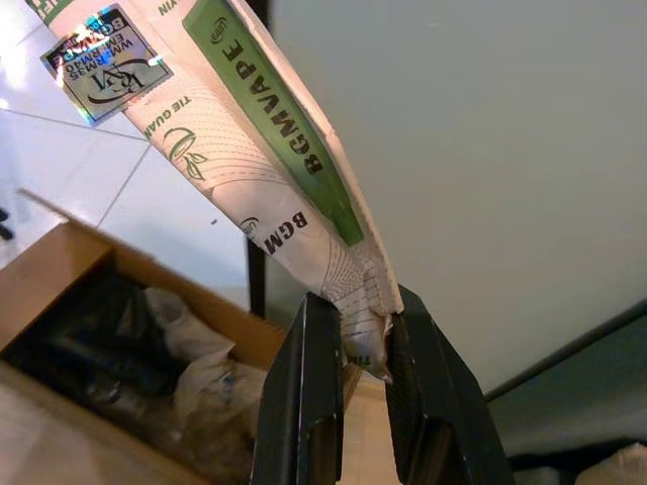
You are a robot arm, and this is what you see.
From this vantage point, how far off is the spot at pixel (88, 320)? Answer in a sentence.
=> In camera coordinates, the spot at pixel (88, 320) has a depth of 53.2 cm.
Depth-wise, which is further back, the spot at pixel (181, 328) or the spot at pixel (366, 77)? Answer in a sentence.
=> Of the spot at pixel (181, 328) and the spot at pixel (366, 77), the one sitting further away is the spot at pixel (181, 328).
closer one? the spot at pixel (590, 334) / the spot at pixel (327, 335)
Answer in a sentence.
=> Weighing the spot at pixel (590, 334) against the spot at pixel (327, 335) for camera distance, the nearer is the spot at pixel (327, 335).
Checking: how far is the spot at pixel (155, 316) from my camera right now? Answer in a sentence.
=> The distance between the lens and the spot at pixel (155, 316) is 57.1 cm.
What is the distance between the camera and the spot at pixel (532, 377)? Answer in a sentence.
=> The distance from the camera to the spot at pixel (532, 377) is 62.3 cm.
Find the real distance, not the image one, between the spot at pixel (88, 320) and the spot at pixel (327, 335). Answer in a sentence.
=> Measured in 3D, the distance from the spot at pixel (88, 320) to the spot at pixel (327, 335) is 55.5 cm.
